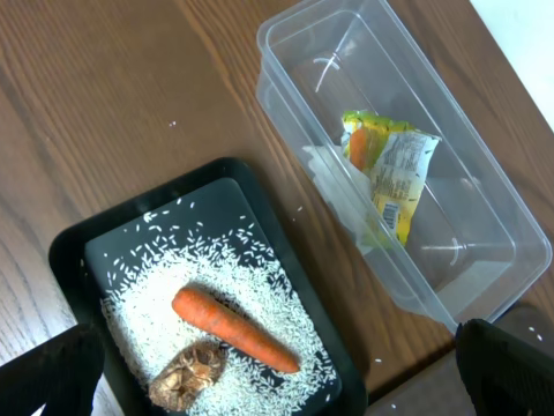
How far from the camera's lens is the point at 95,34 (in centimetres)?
38.4

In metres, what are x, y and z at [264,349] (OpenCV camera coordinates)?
(-0.011, 0.131, 0.347)

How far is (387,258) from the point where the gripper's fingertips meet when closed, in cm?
27.3

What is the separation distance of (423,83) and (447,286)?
0.216 m

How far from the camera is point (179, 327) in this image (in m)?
0.351

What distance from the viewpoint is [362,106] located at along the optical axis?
0.433 meters

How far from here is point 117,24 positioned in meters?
0.390

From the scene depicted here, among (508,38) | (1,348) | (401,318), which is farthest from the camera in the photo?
(508,38)

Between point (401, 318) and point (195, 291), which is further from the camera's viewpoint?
point (401, 318)

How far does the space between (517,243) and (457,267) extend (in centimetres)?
7.3

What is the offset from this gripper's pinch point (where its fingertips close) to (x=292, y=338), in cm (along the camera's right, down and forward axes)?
(1.5, 9.5, 27.6)

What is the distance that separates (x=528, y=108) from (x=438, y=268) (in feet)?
0.847

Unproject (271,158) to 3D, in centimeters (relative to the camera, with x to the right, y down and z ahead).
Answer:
(-0.6, -5.2, 40.1)

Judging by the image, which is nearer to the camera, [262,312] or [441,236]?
[262,312]

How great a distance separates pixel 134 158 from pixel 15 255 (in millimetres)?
136

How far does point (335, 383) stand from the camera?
14.76 inches

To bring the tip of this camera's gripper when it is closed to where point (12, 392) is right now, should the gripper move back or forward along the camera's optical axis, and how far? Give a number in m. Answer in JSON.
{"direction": "back", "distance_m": 0.031}

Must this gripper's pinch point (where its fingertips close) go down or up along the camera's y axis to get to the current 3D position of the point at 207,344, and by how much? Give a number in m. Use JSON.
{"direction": "down", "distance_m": 0.093}

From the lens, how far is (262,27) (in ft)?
1.034

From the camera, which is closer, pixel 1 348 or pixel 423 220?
pixel 1 348

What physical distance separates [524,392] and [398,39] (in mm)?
358

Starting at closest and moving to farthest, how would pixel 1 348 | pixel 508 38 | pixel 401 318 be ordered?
pixel 1 348, pixel 401 318, pixel 508 38

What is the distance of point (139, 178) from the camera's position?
37.0 centimetres

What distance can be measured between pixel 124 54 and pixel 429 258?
0.395m

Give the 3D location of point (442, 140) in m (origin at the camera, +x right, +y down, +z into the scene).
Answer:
(0.168, -0.068, 0.377)

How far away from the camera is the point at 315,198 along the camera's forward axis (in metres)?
0.405

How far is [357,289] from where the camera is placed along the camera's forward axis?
15.66 inches
